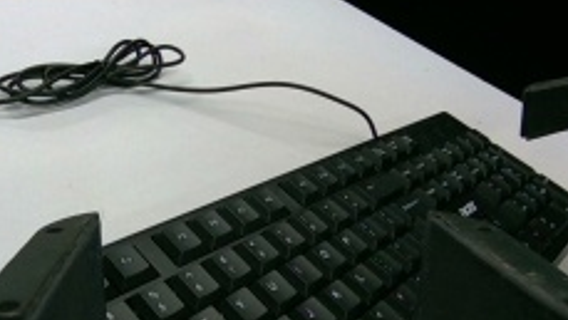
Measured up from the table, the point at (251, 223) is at 0.022 m.
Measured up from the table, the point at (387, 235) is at 0.020 m.
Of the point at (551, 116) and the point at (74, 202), the point at (74, 202) is lower.
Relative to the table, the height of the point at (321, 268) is 0.020 m.
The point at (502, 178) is 0.019 m above the table.
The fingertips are 0.102 m off the table.
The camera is 0.175 m above the table.
